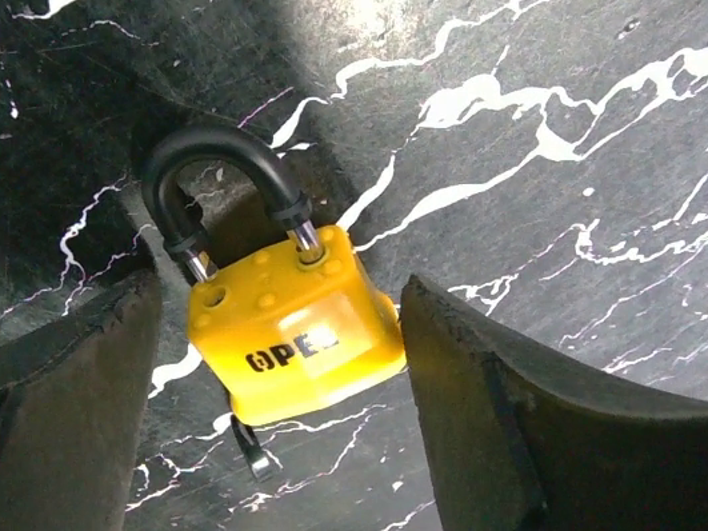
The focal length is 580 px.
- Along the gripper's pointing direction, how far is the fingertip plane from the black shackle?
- 0.3 in
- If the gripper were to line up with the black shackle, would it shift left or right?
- left
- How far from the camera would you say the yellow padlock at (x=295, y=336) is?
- 5.3 in
